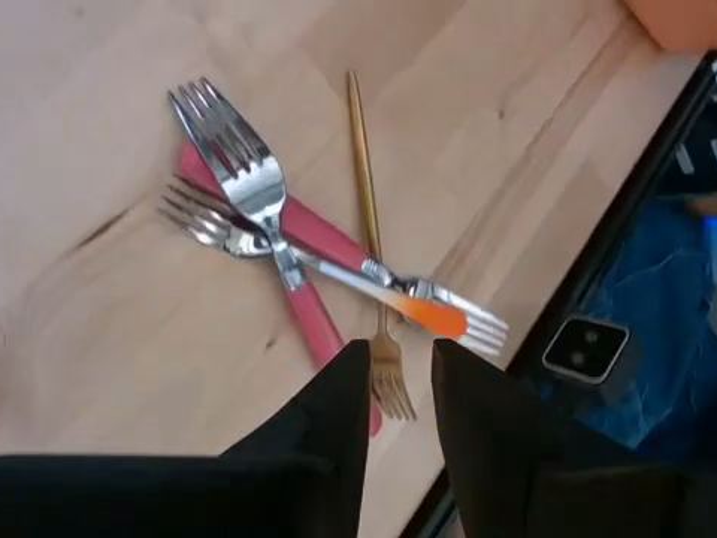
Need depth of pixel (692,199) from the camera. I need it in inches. 27.3
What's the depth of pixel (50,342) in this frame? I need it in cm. 18.8
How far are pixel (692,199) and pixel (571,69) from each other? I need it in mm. 491
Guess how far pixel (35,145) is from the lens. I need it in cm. 18.1
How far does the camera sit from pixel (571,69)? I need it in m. 0.336
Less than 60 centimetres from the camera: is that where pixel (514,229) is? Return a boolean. True
